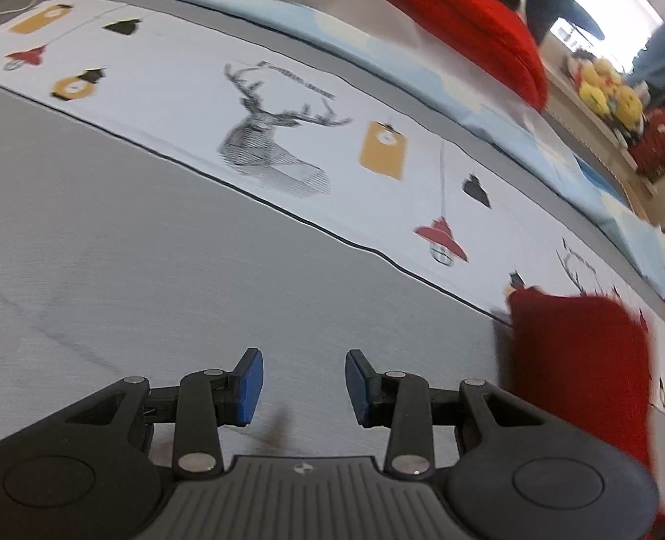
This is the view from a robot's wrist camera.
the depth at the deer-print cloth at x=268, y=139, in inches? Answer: 14.7 in
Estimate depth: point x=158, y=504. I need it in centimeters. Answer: 4.6 cm
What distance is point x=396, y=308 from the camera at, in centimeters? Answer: 32.7 cm
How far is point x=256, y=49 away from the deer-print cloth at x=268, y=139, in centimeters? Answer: 22.4 cm
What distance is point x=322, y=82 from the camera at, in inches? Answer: 19.3 in
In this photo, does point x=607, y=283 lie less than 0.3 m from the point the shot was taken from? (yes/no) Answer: No
